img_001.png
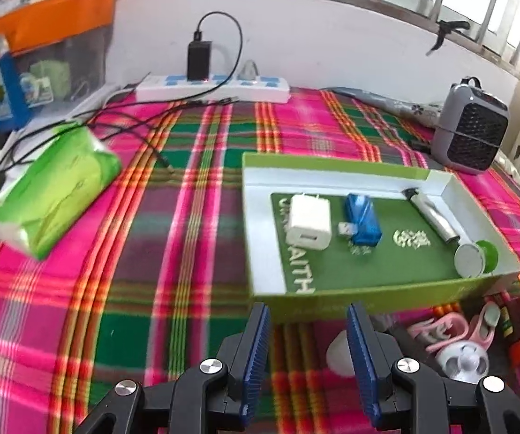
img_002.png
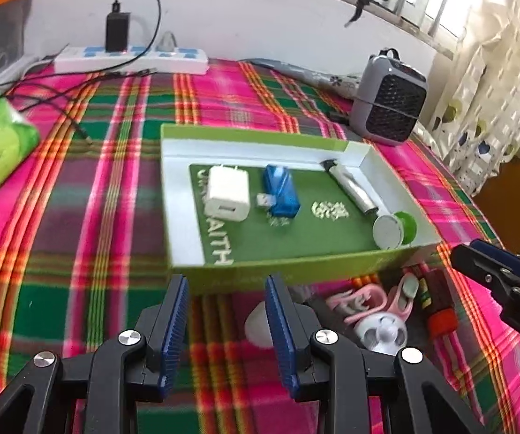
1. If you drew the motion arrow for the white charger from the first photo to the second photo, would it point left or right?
Left.
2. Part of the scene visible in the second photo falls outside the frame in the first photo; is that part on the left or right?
Right.
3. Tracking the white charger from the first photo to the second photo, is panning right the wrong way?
Yes.
